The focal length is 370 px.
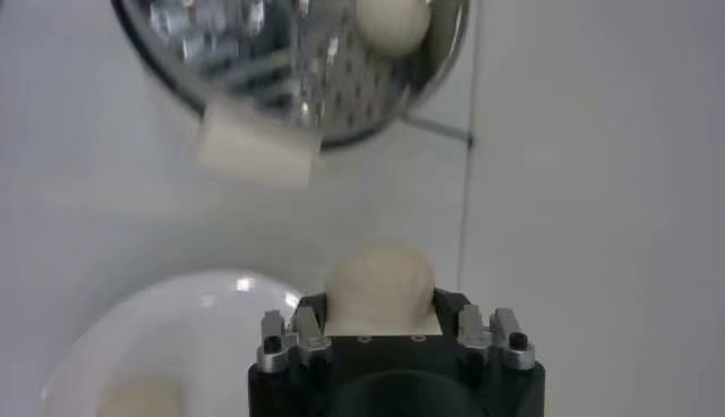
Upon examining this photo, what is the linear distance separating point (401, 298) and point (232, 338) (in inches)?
11.05

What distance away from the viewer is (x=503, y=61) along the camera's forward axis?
57.6 centimetres

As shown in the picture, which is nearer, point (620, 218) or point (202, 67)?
point (202, 67)

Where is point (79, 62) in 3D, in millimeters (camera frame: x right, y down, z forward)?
(-305, -163, 395)

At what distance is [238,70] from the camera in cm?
31.8

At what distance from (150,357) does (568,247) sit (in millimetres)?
476

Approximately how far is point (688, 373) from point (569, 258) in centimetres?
14.5

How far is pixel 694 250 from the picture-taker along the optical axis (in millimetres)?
326

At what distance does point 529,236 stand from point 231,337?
1.256ft

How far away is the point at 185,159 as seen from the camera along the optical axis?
42.7 centimetres

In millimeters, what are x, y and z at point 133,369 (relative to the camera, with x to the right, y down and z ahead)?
(-240, 160, 383)

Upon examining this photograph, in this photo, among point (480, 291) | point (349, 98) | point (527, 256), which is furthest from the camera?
point (480, 291)

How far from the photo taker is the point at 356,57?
0.370 meters

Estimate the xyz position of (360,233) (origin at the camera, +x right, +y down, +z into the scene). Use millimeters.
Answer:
(-6, 25, 507)

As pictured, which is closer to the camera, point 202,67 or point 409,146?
point 202,67

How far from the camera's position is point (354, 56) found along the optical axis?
36.9 centimetres

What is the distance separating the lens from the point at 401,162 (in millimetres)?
542

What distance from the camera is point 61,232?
37.5 cm

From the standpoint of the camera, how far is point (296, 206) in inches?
18.68

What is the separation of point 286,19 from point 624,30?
0.380 m

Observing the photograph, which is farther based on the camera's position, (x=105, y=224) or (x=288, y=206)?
(x=288, y=206)

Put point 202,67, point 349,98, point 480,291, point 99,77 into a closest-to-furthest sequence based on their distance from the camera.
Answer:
point 202,67 → point 349,98 → point 99,77 → point 480,291

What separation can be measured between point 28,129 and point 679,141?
64.2cm
